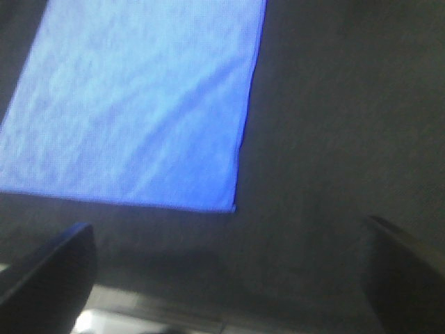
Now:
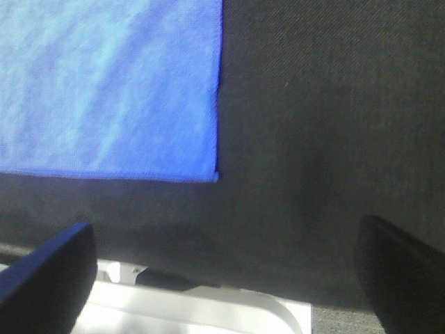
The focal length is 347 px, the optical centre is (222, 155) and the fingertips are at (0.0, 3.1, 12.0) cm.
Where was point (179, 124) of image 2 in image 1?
[206, 168]
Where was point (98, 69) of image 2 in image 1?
[148, 125]
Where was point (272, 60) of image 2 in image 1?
[284, 129]
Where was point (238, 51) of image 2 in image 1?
[258, 122]
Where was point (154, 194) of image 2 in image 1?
[178, 222]
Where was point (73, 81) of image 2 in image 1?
[126, 131]
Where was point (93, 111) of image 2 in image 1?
[138, 154]
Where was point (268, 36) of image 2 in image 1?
[281, 114]
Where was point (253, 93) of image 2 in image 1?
[267, 151]
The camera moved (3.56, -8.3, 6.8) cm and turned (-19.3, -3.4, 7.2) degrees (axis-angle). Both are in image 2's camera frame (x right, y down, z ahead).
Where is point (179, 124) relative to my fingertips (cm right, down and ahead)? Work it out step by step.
In image 1: (206, 168)
Lens distortion: small
Corrected for the turn = (206, 168) rotated by (19.3, 3.4, -7.2) degrees = (221, 49)
Parallax in y = 49 - 124 = -75 px
Pixels from centre = 49 - 155 = -106 px
Depth = (focal length * move down - pixels from centre * move ahead) / parallax = (347 * (-8.3) - (-106) * 6.8) / (-75) = (-2880.1 - (-720.8)) / (-75) = -2159.3 / (-75) = 28.8 cm
Right of the camera = (x - centre x) * depth / focal length = (179 - 222) * 28.8 / 347 = -3.6 cm
Down from the camera = (y - centre y) * depth / focal length = (124 - 155) * 28.8 / 347 = -2.6 cm
Offset = (right, down, depth) - fingertips = (-3.6, -2.6, 28.8) - (0.0, 3.1, 12.0) = (-3.6, -5.7, 16.8) cm
Between the fingers? no
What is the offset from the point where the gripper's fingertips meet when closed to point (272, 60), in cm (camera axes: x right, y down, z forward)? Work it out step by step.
In image 1: (284, 129)
Lens distortion: small
Corrected for the turn = (284, 129) rotated by (19.3, 3.4, -7.2) degrees = (300, -8)
Parallax in y = -8 - 60 = -68 px
Pixels from centre = -8 - 155 = -163 px
Depth = (focal length * move down - pixels from centre * move ahead) / parallax = (347 * (-8.3) - (-163) * 6.8) / (-68) = (-2880.1 - (-1108.4)) / (-68) = -1771.7 / (-68) = 26.1 cm
Right of the camera = (x - centre x) * depth / focal length = (272 - 222) * 26.1 / 347 = 3.8 cm
Down from the camera = (y - centre y) * depth / focal length = (60 - 155) * 26.1 / 347 = -7.1 cm
Offset = (right, down, depth) - fingertips = (3.8, -7.1, 26.1) - (0.0, 3.1, 12.0) = (3.8, -10.2, 14.1) cm
Between the fingers? no
